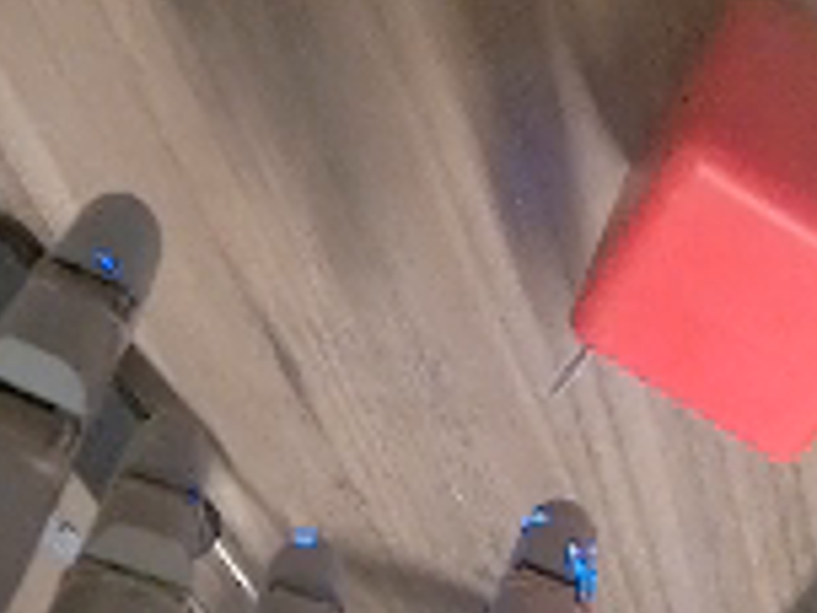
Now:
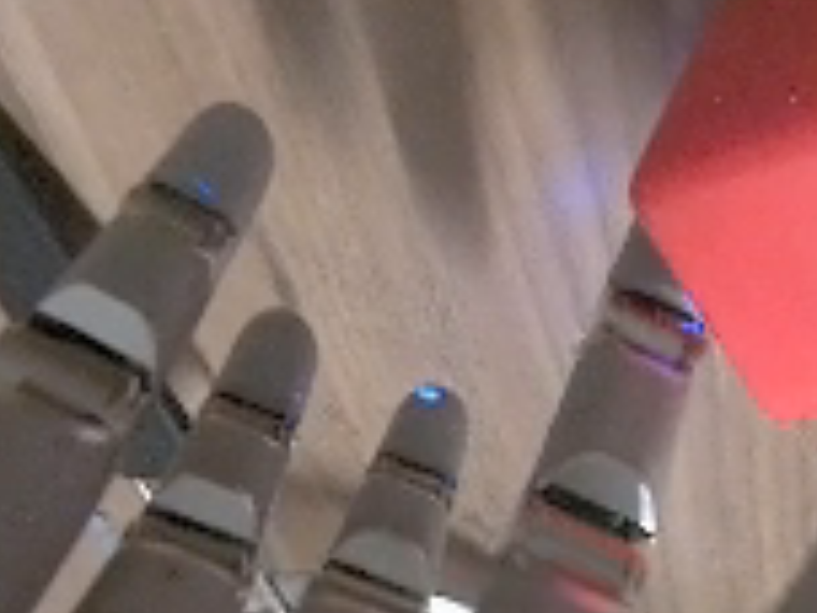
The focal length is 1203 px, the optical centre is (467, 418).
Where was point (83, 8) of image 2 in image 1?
[89, 125]
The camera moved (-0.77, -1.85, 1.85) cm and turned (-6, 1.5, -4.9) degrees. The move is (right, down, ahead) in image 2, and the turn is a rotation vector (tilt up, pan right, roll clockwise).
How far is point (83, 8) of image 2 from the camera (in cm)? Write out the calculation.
Same point in image 1: (89, 125)
Lens distortion: small, but non-square pixels can throw off triangulation
Depth ~ 22.2 cm
